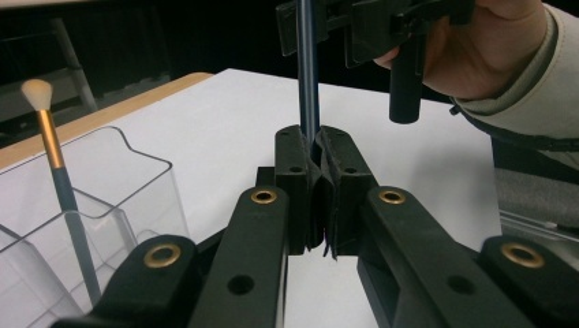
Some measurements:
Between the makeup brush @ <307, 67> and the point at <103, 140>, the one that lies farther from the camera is the point at <103, 140>.
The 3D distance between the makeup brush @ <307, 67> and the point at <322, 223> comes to 5.4 centimeters.
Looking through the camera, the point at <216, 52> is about 128.6 centimeters away.
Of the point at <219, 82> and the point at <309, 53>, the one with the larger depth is the point at <219, 82>.
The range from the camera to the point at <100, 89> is 221.3 centimeters.
